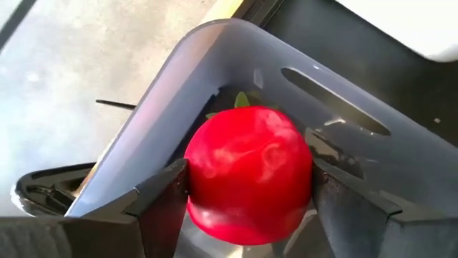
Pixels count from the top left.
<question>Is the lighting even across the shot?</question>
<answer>No, the upper left is bright and washed out while other parts are quite dark.</answer>
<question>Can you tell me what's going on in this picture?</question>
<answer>Dark gripper fingers are holding a shiny red, tomato-like object over a translucent grey plastic bin with a slot in its side.</answer>
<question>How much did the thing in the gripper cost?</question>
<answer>Can't tell from the photo.</answer>
